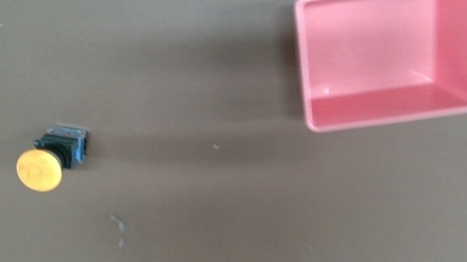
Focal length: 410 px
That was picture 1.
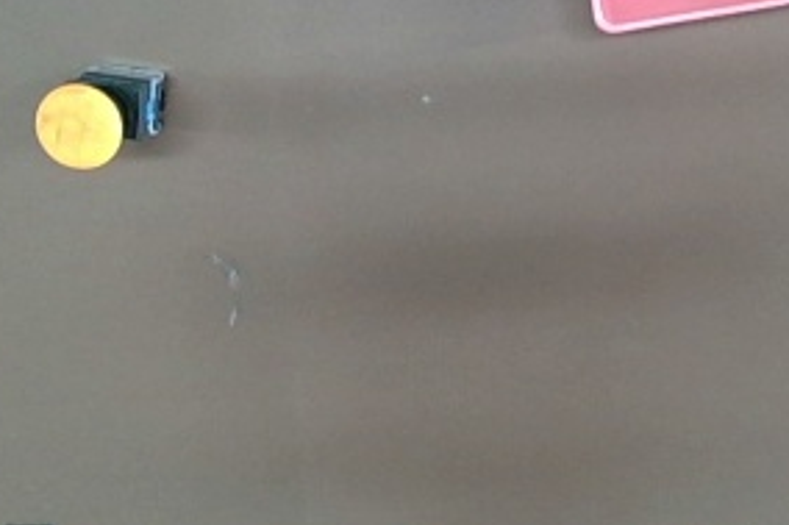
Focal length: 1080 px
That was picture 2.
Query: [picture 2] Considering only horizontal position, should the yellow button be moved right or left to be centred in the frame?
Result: right
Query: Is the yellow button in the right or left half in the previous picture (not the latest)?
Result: left
